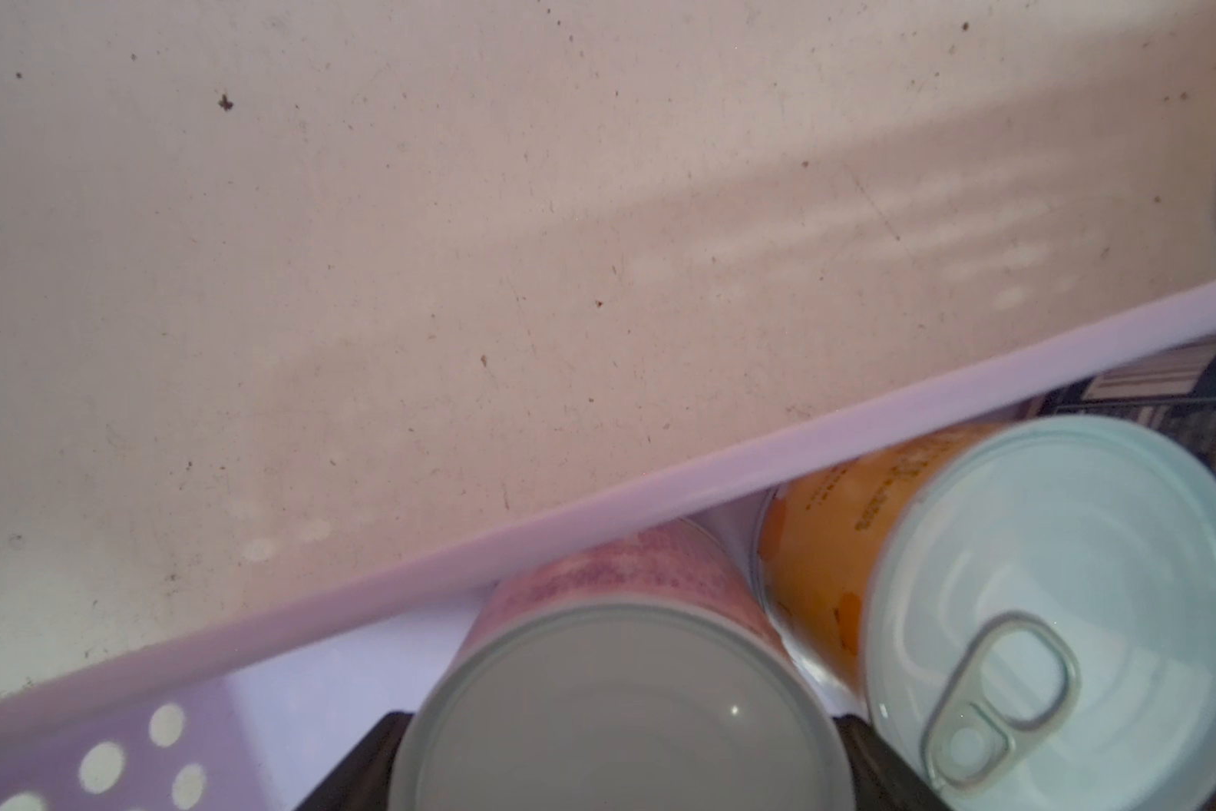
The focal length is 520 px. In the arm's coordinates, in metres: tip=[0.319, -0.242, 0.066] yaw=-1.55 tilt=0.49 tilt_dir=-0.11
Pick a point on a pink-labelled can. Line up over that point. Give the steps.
Pink-labelled can: pixel (623, 776)
Where the gripper would land: (624, 744)
Gap right in the image ~ -0.002 m
Gap up in the image ~ 0.011 m, ignoring height (the point only appears below the landing spot because of the viewpoint)
Image right, in the arm's axes = (cos(yaw), sin(yaw)) = (cos(-1.55), sin(-1.55)) = (0.021, -1.000)
Image up, in the arm's axes = (-sin(yaw), cos(yaw)) = (1.000, 0.021)
Move = gap right * image right + gap up * image up = -0.002 * (0.021, -1.000) + 0.011 * (1.000, 0.021) = (0.011, 0.002) m
New position = tip + move = (0.319, -0.242) + (0.011, 0.002) = (0.330, -0.240) m
Distance to move = sqrt(0.011**2 + 0.002**2) = 0.011 m
Lined up to begin with (within 0.02 m)? 0.011 < 0.02, so yes
